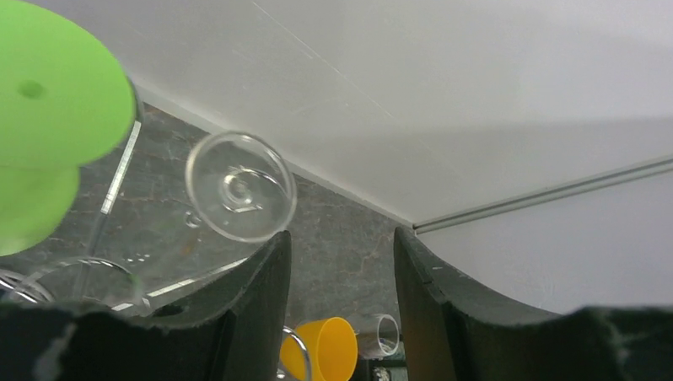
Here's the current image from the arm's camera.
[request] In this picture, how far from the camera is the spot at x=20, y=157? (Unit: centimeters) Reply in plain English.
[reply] Looking through the camera, the spot at x=20, y=157 is about 14.5 cm away.
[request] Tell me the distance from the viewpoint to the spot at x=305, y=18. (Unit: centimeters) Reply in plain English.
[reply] Along the camera's viewing axis, the spot at x=305, y=18 is 46.6 cm out.
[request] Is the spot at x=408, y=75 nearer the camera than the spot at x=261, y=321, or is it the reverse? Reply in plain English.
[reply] In the depth comparison of the spot at x=408, y=75 and the spot at x=261, y=321, the closer one is the spot at x=261, y=321.
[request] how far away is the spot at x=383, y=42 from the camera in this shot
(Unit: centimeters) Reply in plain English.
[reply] Measured from the camera, the spot at x=383, y=42 is 50.1 cm away.
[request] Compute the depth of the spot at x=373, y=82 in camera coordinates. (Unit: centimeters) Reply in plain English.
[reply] The distance from the camera to the spot at x=373, y=82 is 56.9 cm.
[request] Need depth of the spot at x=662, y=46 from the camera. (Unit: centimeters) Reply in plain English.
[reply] The range from the camera to the spot at x=662, y=46 is 49.8 cm.
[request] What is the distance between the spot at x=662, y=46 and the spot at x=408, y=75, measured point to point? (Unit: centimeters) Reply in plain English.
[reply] The 3D distance between the spot at x=662, y=46 and the spot at x=408, y=75 comes to 35.9 cm.
